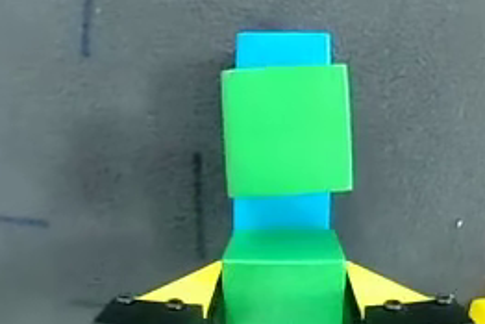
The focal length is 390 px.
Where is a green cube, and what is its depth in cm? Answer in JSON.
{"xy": [287, 115], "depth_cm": 8.9}
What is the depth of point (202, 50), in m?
0.148
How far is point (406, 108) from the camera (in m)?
0.153
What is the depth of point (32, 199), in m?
0.143
